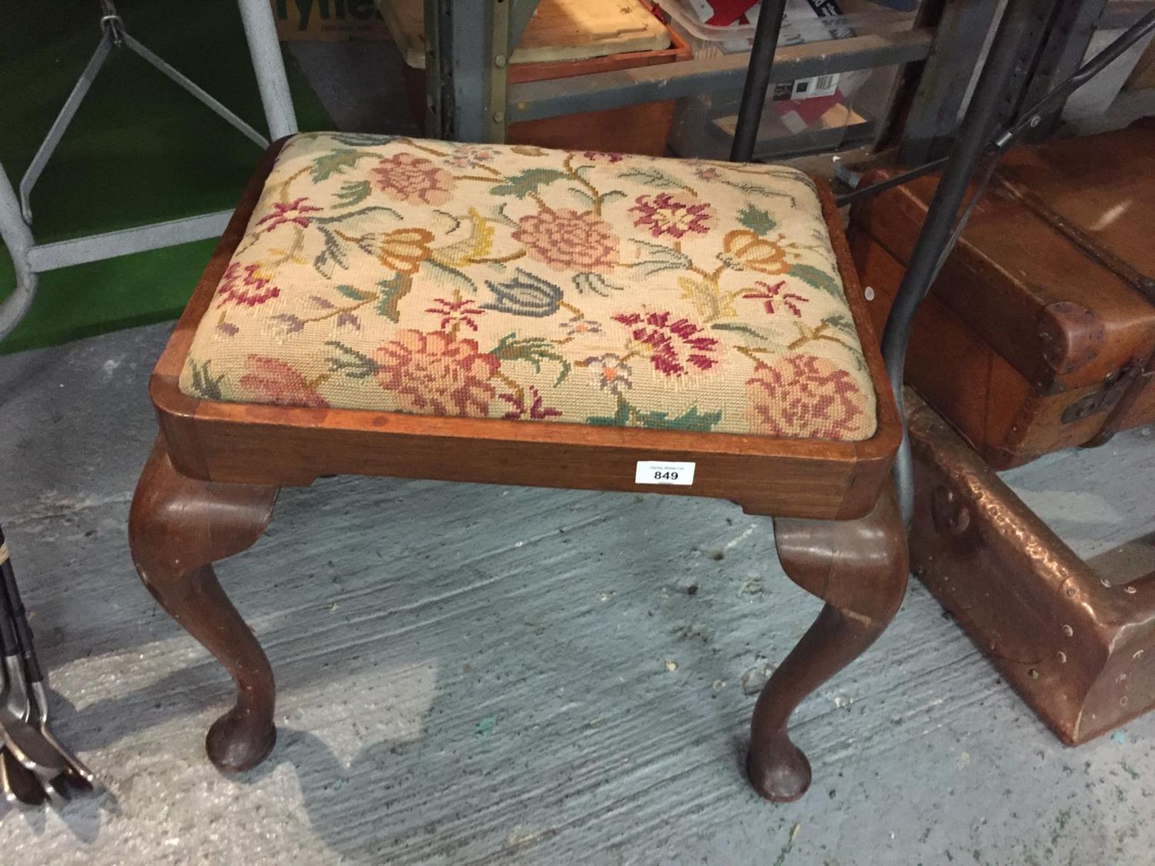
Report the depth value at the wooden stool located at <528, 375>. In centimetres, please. Approximately 88.6 cm
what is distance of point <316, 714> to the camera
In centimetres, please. Approximately 122.6 cm
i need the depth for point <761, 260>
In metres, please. Approximately 0.992 m
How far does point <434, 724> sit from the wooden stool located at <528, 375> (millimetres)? Approximately 472 mm
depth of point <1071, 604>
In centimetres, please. Approximately 122.4 cm
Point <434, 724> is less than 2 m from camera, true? Yep
